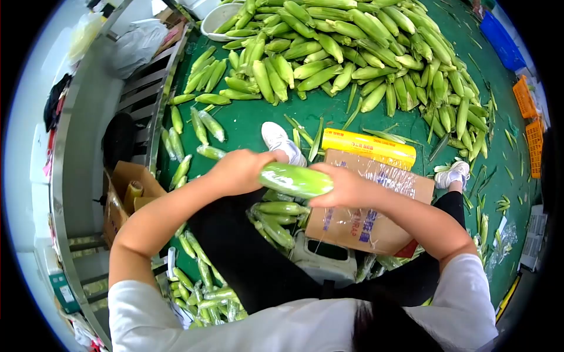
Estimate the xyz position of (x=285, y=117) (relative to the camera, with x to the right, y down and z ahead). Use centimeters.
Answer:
(2.9, -26.2, 82.8)

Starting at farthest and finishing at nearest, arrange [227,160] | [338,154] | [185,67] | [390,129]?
[185,67] → [390,129] → [338,154] → [227,160]

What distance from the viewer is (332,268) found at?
47.3 centimetres

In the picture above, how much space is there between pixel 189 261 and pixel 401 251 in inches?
43.83

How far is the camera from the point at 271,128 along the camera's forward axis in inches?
30.15

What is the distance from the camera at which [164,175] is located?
3.267ft

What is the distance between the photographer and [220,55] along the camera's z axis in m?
0.98

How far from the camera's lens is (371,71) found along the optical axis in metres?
0.59

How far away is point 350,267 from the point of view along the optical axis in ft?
1.64

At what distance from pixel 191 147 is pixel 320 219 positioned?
0.80m

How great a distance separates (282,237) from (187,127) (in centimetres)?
83.2

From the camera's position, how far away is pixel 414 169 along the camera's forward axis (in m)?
0.69

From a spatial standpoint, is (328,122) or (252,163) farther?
(328,122)

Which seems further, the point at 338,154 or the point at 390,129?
the point at 390,129

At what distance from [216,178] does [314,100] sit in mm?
683

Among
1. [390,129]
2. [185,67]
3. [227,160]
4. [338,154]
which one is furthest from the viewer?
[185,67]

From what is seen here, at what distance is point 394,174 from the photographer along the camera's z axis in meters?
0.52

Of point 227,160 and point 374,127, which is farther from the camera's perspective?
point 374,127

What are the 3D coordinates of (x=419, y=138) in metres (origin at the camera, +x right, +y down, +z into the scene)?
(0.699, -0.170, 0.689)

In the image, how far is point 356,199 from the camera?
0.28 metres

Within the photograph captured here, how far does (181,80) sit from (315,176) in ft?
4.06

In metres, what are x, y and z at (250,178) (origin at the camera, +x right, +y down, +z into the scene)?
(-0.052, 0.009, 0.327)

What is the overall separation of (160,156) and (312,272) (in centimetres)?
107.0
